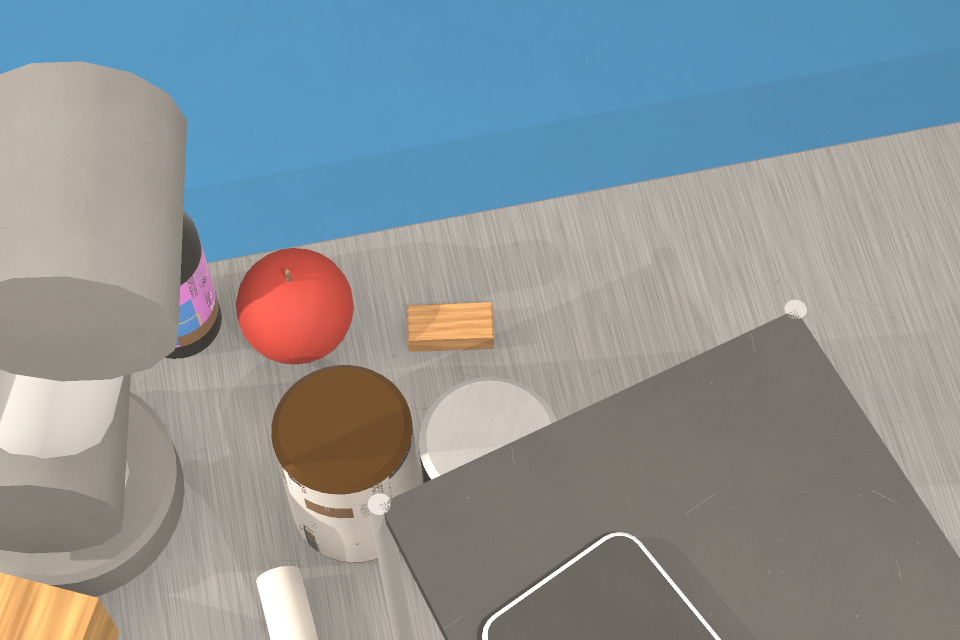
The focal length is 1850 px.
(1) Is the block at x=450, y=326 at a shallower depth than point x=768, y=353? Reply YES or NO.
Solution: NO.
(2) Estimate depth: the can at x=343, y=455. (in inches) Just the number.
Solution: 38
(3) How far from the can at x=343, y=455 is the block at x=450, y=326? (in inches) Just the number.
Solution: 6
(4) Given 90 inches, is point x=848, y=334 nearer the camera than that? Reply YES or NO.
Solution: YES.
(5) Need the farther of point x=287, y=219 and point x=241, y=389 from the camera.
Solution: point x=287, y=219
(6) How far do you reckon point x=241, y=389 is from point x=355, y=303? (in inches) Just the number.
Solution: 3
